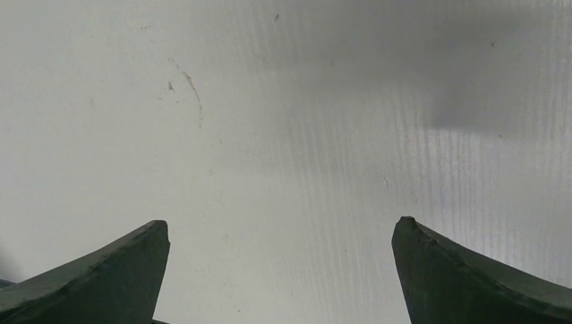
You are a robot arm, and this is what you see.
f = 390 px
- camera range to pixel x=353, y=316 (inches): 11
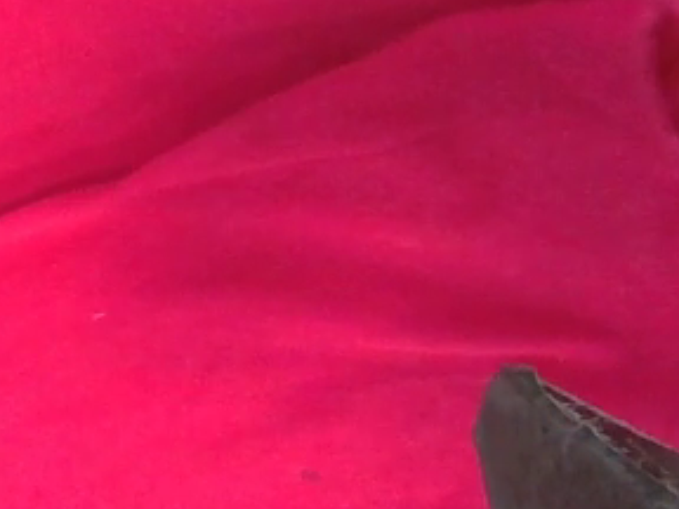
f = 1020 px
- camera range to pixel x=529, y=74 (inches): 7
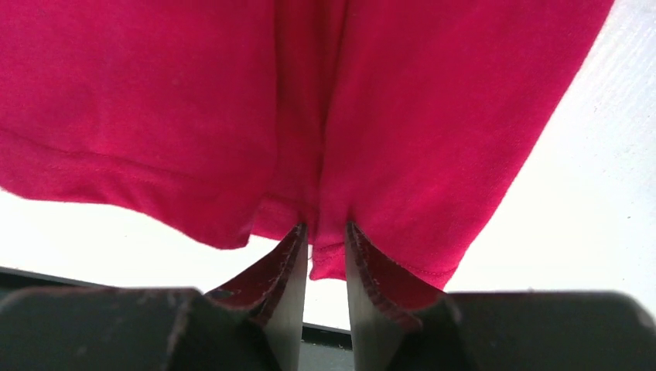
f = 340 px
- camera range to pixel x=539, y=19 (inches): 4
